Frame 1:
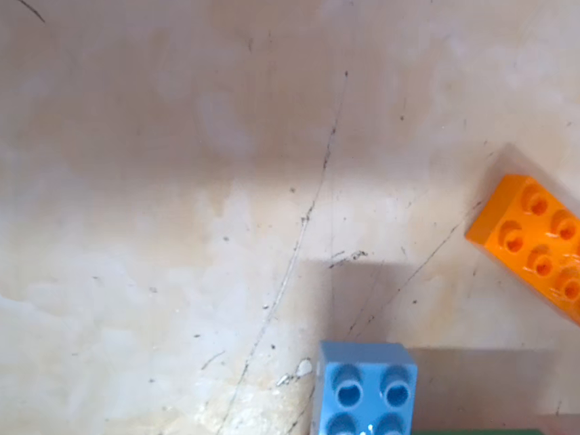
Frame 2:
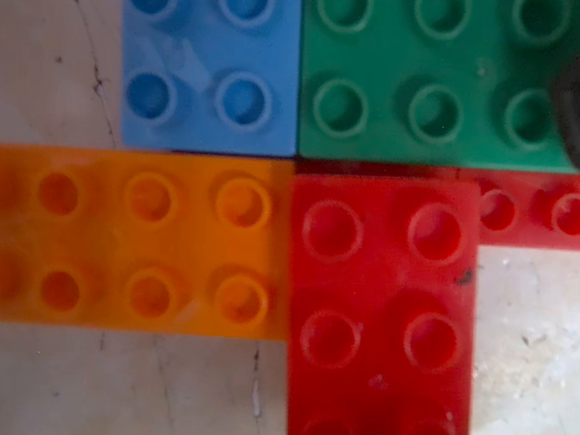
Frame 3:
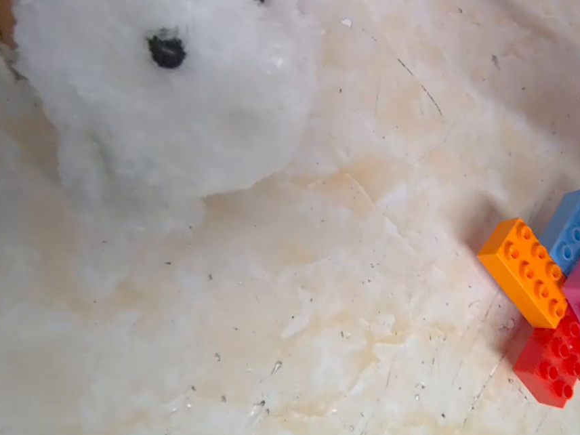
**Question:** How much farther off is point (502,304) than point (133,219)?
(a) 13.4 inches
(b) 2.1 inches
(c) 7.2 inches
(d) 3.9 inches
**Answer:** (d) 3.9 inches

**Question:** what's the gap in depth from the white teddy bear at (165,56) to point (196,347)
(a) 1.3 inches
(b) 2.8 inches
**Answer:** (b) 2.8 inches

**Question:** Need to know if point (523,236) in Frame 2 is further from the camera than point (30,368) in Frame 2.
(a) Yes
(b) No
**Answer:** (b) No

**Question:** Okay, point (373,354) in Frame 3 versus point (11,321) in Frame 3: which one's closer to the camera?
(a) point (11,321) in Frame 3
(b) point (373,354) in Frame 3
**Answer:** (a) point (11,321) in Frame 3

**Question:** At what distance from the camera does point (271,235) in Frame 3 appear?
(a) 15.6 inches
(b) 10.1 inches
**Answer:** (b) 10.1 inches

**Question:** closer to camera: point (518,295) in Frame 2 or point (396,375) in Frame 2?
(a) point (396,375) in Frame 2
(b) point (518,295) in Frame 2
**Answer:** (a) point (396,375) in Frame 2

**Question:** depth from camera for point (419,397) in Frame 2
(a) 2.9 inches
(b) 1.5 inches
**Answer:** (a) 2.9 inches

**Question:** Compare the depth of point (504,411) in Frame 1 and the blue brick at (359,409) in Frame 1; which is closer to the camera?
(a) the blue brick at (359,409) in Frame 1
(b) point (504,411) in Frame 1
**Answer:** (a) the blue brick at (359,409) in Frame 1

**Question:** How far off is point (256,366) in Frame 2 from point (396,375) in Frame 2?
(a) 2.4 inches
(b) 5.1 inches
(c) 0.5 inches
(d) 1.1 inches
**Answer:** (a) 2.4 inches

